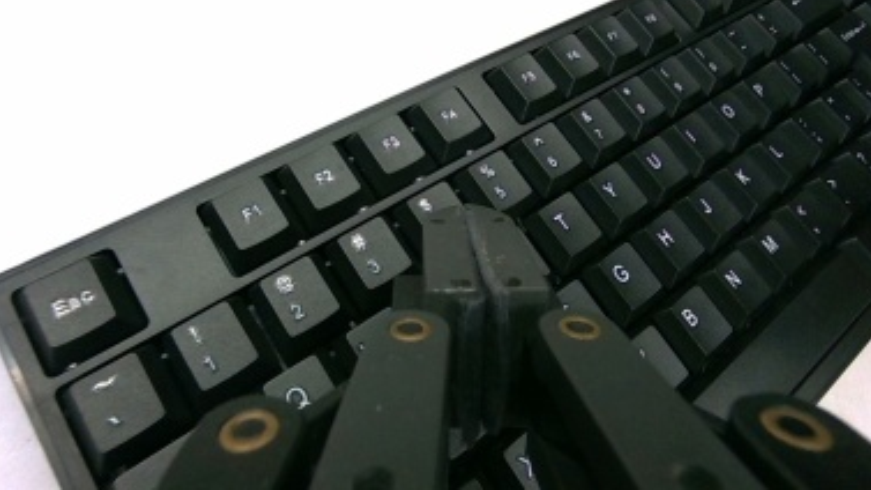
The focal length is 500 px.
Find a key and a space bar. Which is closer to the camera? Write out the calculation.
Key: pixel (77, 303), depth ≈ 9.7 cm
Space bar: pixel (770, 368), depth ≈ 12.6 cm
Compare the depths: 9.7 < 12.6
Closer: key
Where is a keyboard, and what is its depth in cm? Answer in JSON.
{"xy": [680, 132], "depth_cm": 14.9}
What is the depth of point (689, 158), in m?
0.147
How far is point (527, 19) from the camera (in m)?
0.188
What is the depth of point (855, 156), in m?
0.162
